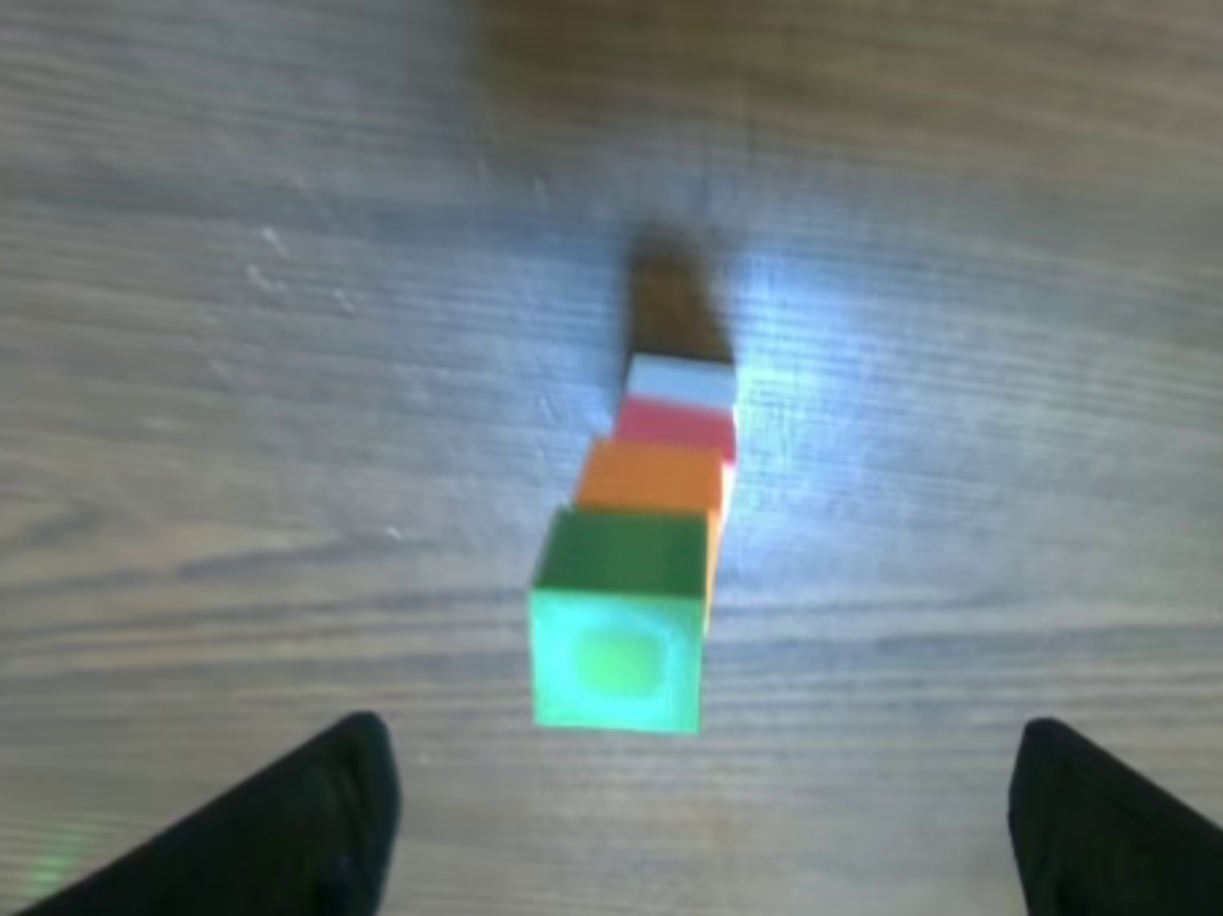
Would you mind estimating how wide the green cube at (619, 579) is? No need to be exact.
=> About 3 centimetres across.
